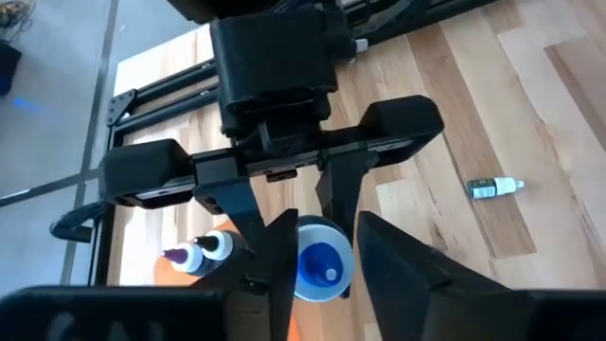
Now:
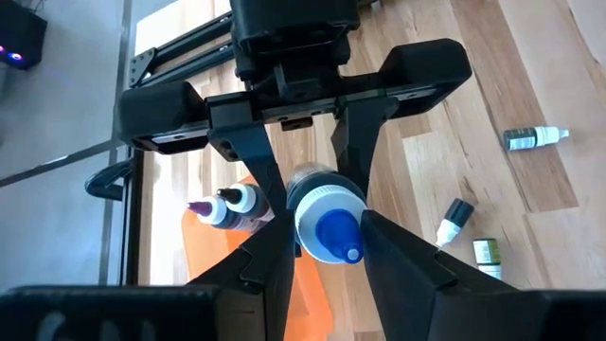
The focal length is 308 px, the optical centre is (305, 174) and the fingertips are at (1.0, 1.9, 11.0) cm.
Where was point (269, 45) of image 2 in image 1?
[254, 106]
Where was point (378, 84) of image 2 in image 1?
[358, 137]
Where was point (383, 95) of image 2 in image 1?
[363, 147]
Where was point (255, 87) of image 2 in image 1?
[240, 143]
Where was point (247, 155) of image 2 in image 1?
[232, 209]
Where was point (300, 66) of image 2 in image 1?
[284, 123]
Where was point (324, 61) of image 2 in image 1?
[306, 118]
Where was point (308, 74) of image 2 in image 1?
[291, 130]
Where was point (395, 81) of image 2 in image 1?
[374, 134]
